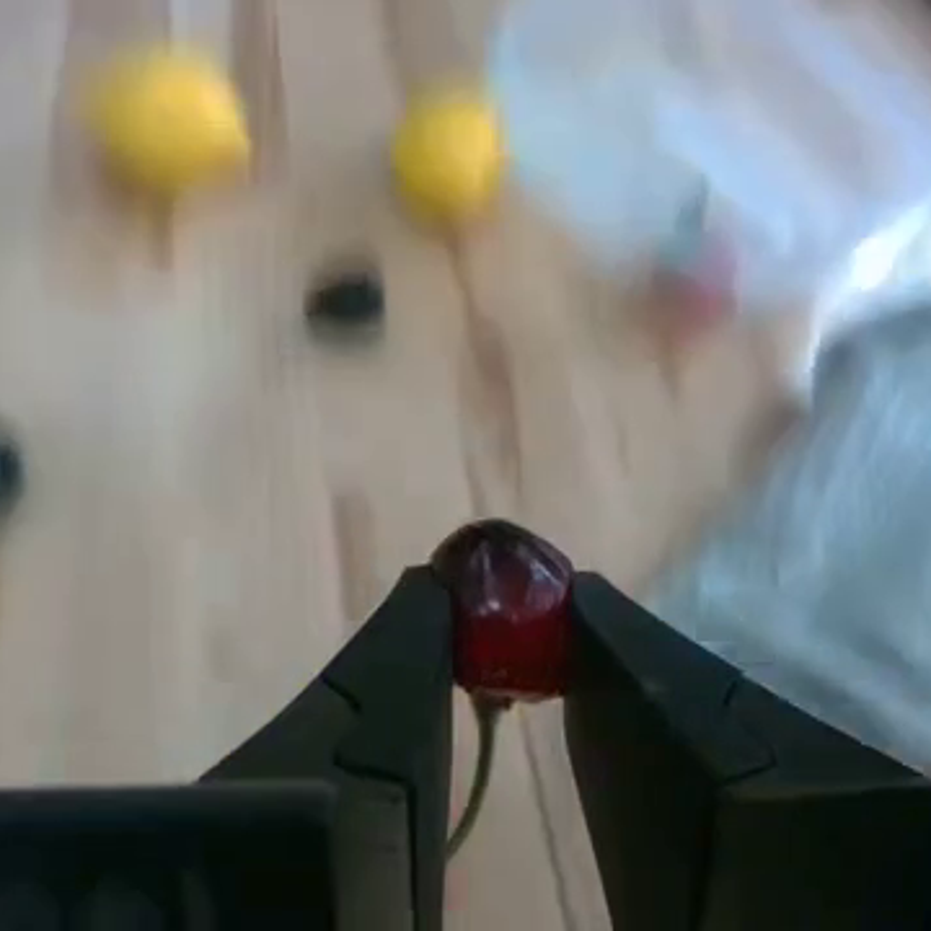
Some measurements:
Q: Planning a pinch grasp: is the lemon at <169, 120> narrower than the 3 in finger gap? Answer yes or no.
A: Yes.
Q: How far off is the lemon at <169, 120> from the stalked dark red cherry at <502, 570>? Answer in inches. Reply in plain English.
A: 9.3 in
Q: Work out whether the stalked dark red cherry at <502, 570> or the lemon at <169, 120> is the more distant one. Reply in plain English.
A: My answer is the lemon.
